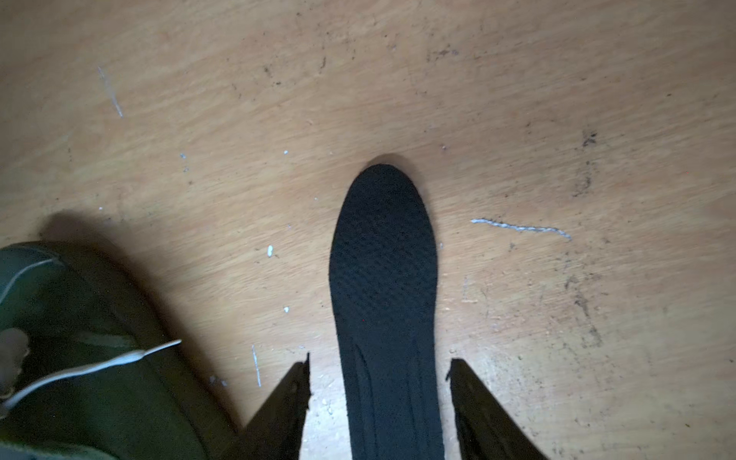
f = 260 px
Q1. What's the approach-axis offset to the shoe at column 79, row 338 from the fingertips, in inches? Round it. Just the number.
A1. 2

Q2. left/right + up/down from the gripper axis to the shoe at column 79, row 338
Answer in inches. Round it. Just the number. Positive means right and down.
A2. [-8, 2]

